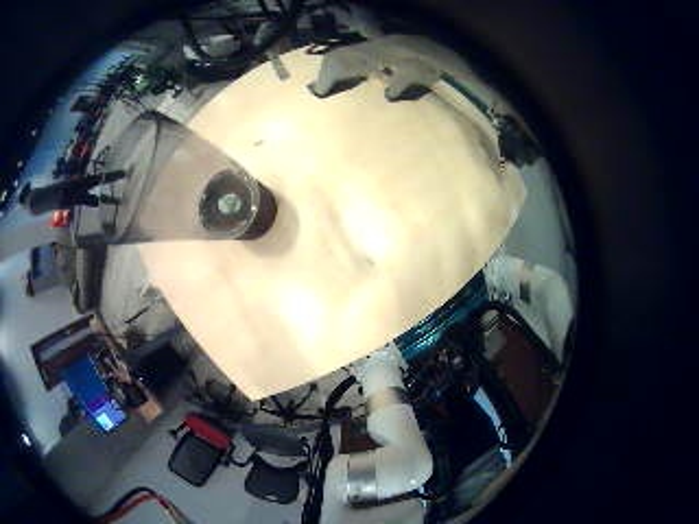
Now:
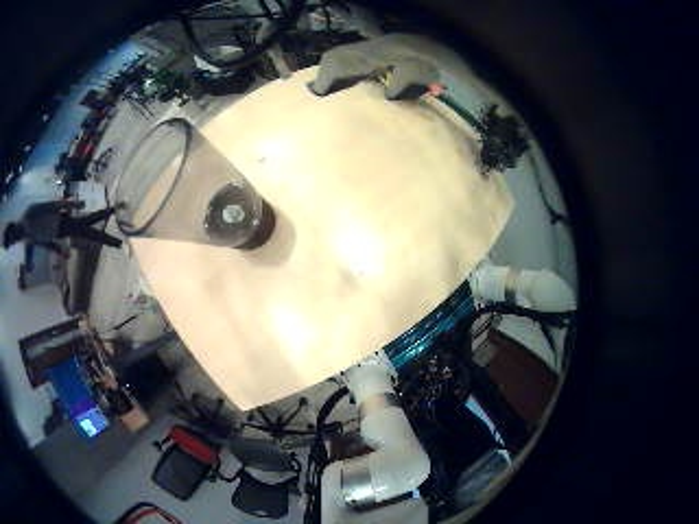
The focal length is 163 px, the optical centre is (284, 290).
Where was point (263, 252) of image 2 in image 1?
[265, 242]
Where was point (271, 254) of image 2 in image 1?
[275, 244]
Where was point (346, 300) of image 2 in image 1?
[354, 290]
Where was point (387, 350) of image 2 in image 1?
[398, 341]
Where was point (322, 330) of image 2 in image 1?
[329, 321]
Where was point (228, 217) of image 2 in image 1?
[224, 207]
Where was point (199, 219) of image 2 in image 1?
[189, 215]
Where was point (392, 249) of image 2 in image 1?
[403, 236]
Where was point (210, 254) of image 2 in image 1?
[212, 245]
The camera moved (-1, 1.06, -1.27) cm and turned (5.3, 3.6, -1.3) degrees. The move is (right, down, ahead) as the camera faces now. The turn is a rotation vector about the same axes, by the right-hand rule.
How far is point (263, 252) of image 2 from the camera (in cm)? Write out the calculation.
Same point in image 1: (265, 242)
Lens distortion: small
Without the rotation = (265, 242) rotated by (-5.3, -3.6, 1.3) degrees = (256, 257)
Parallax in x = 256 - 263 = -7 px, too small to triangulate
Estimated depth ~ 34.2 cm
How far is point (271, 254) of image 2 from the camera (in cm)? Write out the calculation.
Same point in image 1: (275, 244)
Lens distortion: small
Without the rotation = (275, 244) rotated by (-5.3, -3.6, 1.3) degrees = (266, 259)
Parallax in x = 266 - 271 = -5 px, too small to triangulate
Estimated depth ~ 33.9 cm
